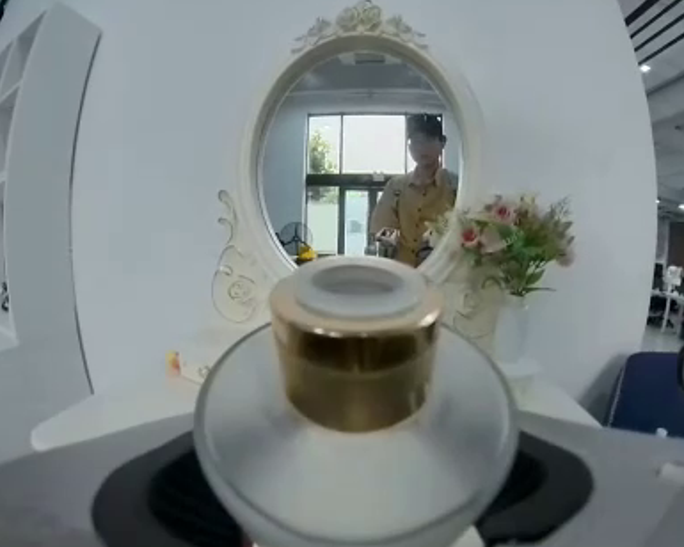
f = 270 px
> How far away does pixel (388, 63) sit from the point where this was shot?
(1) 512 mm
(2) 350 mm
(1)
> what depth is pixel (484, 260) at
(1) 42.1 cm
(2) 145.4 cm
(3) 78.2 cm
(1)
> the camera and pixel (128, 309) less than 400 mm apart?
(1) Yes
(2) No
(2)
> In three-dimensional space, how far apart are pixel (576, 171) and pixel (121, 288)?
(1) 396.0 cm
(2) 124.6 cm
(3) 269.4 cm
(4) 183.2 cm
(2)
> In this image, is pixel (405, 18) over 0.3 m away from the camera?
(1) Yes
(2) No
(1)
